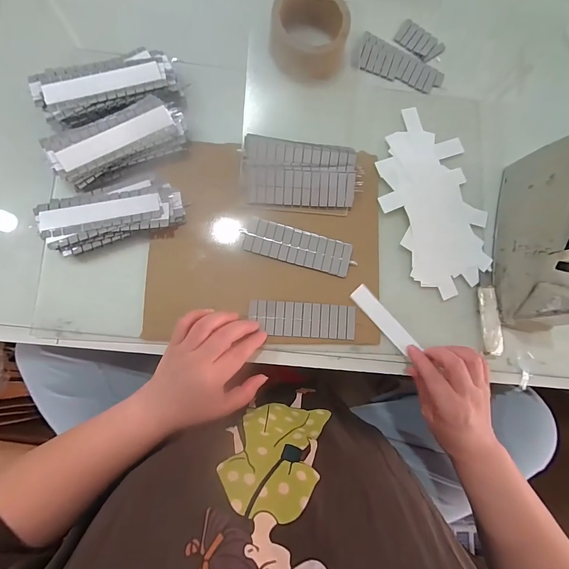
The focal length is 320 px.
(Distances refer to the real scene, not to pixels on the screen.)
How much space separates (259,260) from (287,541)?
0.854ft

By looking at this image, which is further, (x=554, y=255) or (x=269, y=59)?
(x=269, y=59)

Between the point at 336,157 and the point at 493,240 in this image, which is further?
the point at 493,240

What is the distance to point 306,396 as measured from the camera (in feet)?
1.315

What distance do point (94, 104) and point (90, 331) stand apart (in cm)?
25.2

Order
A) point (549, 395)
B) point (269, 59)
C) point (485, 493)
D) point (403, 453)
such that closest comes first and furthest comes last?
point (485, 493), point (269, 59), point (403, 453), point (549, 395)

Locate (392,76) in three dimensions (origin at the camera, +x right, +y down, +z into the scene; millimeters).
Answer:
(146, -282, 436)

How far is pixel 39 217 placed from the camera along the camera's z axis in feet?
1.133

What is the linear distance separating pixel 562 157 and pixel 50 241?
56.7cm

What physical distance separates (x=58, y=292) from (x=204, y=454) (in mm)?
242

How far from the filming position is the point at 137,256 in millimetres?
368

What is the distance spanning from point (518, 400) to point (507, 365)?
9.1cm

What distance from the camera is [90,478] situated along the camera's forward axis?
0.967ft

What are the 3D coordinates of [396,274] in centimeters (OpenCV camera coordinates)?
(13.9, -1.3, 39.8)

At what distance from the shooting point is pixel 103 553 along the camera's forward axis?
0.680 feet

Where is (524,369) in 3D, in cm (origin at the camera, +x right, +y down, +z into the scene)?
(29.8, 10.6, 39.9)

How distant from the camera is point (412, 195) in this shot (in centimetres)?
40.5

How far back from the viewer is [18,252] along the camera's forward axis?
375 mm

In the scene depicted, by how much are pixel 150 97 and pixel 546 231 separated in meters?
0.468

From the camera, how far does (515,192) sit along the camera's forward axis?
404 mm

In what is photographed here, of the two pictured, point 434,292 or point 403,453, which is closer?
point 434,292

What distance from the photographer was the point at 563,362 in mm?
412

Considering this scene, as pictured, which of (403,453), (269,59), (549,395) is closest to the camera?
(269,59)
